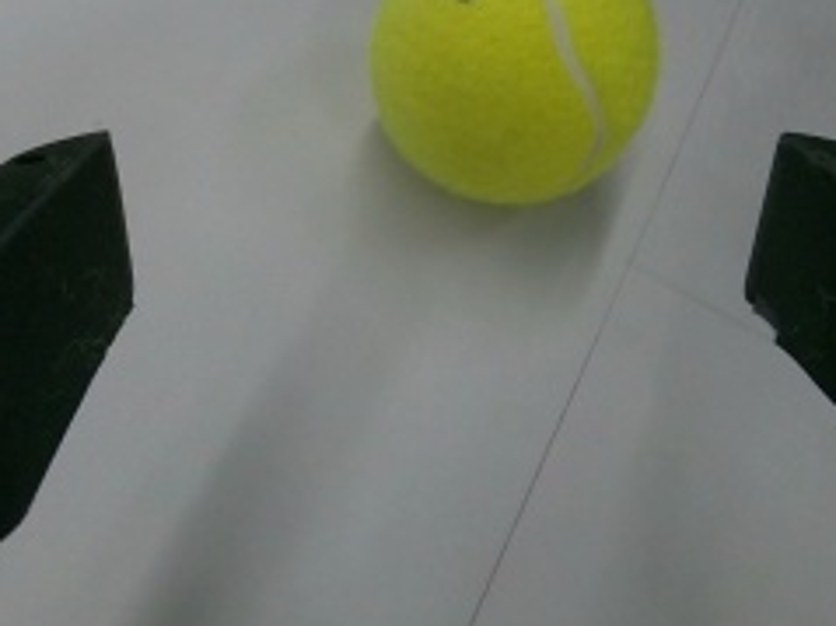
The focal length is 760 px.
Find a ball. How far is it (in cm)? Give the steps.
Location: (512, 57)
Opposite edges: (380, 12), (649, 102)
Apparent size = sqrt((649 - 380)**2 + (102 - 12)**2) = 284 px
Real size ~ 6.0 cm
Depth = focal length * real size / apparent size = 760 * 6.0 / 284 = 16.1 cm
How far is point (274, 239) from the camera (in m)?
0.182
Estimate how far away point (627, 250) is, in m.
0.197
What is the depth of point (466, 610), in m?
0.147
